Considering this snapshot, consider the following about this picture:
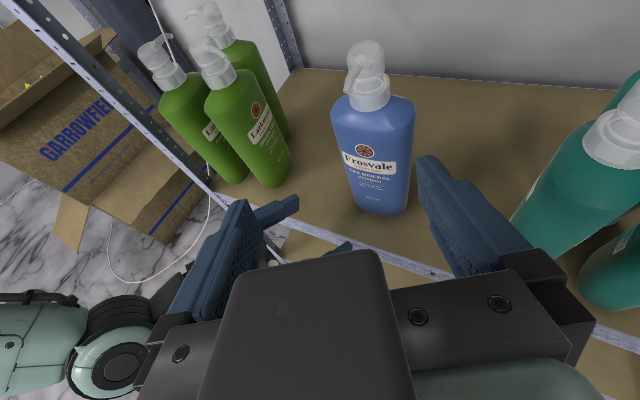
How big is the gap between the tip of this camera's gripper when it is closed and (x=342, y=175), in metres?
0.344

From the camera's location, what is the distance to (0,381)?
0.183m

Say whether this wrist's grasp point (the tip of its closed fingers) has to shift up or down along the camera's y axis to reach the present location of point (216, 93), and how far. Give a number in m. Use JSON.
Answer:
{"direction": "up", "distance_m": 0.140}

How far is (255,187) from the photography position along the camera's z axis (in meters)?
0.533

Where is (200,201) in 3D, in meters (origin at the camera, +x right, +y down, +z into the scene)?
(-0.529, 0.007, 1.213)

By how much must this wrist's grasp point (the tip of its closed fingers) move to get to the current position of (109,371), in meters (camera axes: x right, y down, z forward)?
(-0.169, 0.132, 0.052)

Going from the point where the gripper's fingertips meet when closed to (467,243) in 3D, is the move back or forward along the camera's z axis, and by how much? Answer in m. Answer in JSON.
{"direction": "back", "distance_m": 0.068}

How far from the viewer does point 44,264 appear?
1.241 metres

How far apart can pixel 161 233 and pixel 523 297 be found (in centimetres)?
124.4

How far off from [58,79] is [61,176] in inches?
10.26

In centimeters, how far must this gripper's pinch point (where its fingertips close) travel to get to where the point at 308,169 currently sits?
37.2

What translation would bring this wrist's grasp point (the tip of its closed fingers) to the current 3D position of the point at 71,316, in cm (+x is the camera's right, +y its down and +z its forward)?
(-20.1, 9.1, 5.5)

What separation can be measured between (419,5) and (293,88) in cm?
31.1

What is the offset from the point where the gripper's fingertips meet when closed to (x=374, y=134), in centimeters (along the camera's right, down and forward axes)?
(4.8, -6.7, 12.2)

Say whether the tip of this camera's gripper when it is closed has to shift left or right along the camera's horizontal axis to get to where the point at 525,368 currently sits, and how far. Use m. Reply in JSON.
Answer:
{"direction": "right", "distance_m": 0.030}

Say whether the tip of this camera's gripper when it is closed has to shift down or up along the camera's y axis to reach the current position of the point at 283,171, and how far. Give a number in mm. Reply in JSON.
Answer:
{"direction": "up", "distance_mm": 52}

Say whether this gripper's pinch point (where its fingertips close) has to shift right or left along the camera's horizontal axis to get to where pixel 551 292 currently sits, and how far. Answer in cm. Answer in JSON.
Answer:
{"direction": "right", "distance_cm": 5.2}

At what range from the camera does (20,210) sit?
1.500 metres

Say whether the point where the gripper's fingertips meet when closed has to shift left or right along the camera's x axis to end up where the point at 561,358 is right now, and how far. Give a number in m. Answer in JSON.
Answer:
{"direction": "right", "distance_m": 0.040}

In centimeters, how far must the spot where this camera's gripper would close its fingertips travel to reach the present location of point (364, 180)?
21.4
